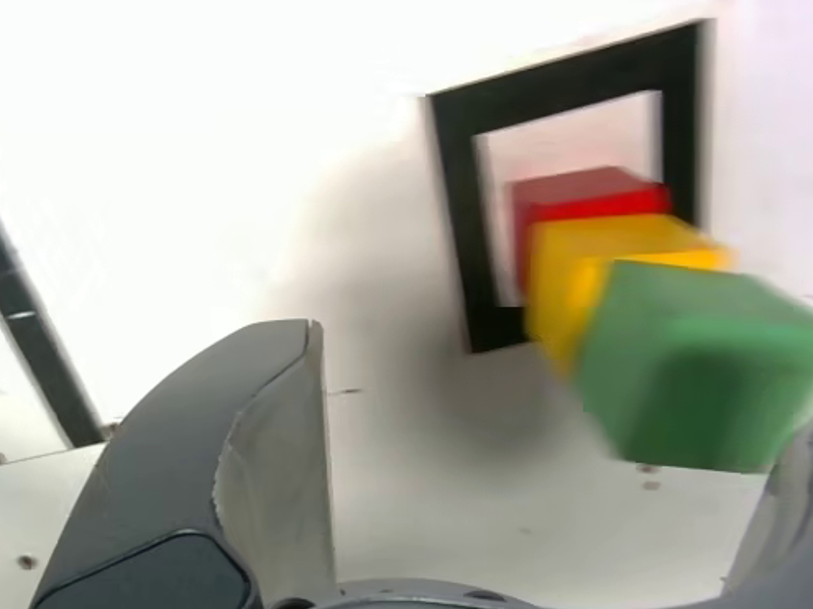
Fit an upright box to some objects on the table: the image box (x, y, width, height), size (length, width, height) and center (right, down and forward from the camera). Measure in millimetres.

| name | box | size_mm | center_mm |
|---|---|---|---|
| red cube | [509, 166, 161, 136] | [54, 28, 40] | [53, -33, 242] |

